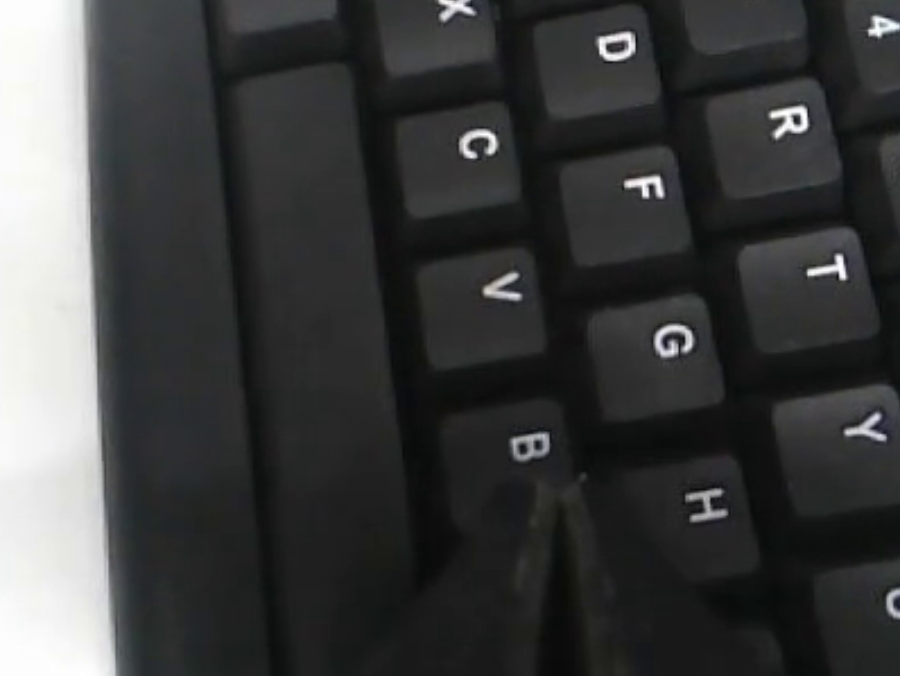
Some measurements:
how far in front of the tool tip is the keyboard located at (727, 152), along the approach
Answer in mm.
30 millimeters.

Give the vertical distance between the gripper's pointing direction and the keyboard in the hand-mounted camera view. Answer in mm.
Up 44 millimeters.

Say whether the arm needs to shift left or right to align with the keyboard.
Right.

